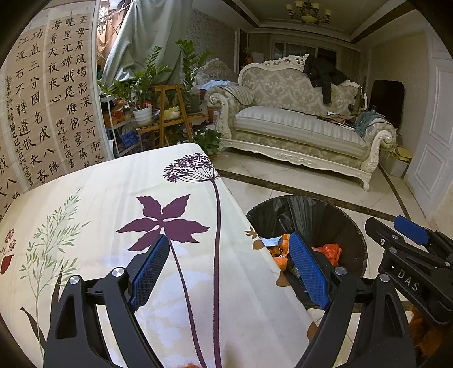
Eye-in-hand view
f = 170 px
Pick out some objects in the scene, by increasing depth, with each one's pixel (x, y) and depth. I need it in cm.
1. orange plastic bag: [279, 252], 31.4 cm
2. black trash can: [320, 223], 38.2 cm
3. green potted plant: [136, 91], 98.1 cm
4. green potted plant: [192, 62], 105.3 cm
5. green potted plant: [172, 111], 114.2 cm
6. green potted plant: [175, 135], 131.4 cm
7. black jacket: [321, 72], 142.4 cm
8. green potted plant: [209, 140], 147.1 cm
9. ornate upholstered sofa: [273, 104], 181.6 cm

